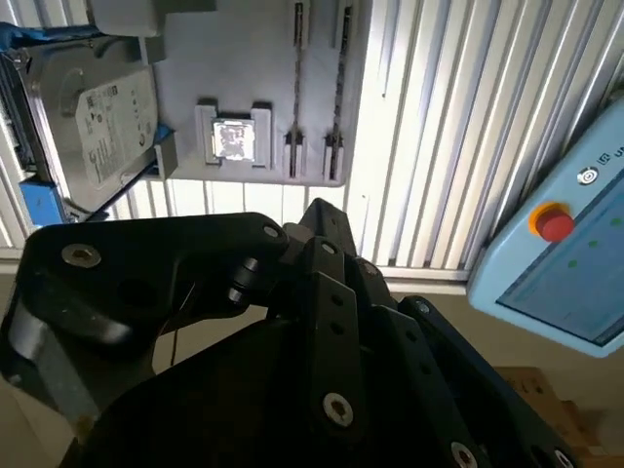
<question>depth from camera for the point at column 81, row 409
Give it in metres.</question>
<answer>Approx. 0.062 m</answer>
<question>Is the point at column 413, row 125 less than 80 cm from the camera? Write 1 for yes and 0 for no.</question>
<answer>1</answer>
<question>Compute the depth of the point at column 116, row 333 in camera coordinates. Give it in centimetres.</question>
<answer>Approx. 6.5 cm</answer>
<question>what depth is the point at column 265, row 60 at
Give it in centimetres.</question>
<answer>Approx. 31.5 cm</answer>
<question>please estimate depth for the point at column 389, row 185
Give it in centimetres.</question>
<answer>Approx. 38.2 cm</answer>
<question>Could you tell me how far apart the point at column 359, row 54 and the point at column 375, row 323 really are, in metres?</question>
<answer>Approx. 0.277 m</answer>
